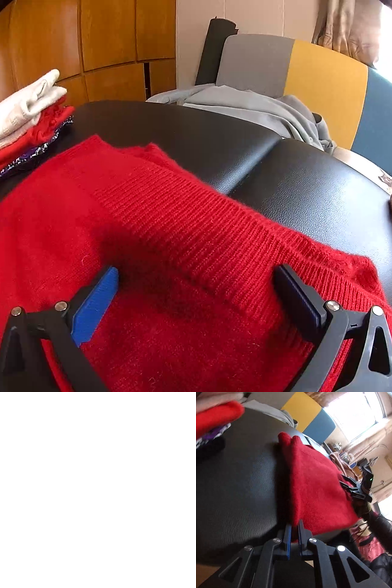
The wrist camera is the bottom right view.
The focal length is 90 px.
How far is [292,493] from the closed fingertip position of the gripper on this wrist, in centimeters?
4.0

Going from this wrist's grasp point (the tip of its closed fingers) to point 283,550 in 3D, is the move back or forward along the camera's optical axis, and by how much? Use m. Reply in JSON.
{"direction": "back", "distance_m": 0.063}

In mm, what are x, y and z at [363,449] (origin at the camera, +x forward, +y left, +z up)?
(1444, -1481, 906)

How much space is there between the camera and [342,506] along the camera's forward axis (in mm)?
233

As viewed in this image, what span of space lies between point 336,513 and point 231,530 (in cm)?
20.4

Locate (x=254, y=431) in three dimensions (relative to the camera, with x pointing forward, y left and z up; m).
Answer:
(0.203, 0.107, 0.165)

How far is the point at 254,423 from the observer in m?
0.223

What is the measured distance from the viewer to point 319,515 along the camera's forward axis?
0.509 ft

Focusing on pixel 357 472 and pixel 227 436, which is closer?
pixel 227 436

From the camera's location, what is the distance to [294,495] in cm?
13.7

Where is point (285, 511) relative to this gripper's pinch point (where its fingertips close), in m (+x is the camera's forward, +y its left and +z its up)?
(0.008, 0.013, 0.012)

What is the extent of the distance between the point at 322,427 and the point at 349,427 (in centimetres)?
87.5

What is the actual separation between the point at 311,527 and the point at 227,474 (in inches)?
5.71

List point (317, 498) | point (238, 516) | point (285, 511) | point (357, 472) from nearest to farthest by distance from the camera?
point (238, 516)
point (285, 511)
point (317, 498)
point (357, 472)

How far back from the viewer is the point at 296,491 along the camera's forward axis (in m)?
0.141

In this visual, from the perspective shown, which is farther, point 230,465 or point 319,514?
point 319,514

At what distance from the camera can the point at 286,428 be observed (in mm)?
384

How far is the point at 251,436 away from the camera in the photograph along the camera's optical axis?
0.180 meters

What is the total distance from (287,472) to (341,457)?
1.606 metres

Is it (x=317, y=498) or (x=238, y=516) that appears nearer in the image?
(x=238, y=516)

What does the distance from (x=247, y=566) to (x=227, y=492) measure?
0.285ft

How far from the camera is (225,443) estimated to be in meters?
0.121

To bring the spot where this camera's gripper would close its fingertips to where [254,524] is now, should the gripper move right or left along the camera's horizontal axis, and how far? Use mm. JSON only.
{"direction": "left", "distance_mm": 47}

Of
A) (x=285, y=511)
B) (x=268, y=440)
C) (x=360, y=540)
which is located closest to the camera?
(x=285, y=511)

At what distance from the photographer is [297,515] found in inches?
4.79

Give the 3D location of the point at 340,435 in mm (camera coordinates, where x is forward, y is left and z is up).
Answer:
(1417, -906, 1090)

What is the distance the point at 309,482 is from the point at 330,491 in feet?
0.235
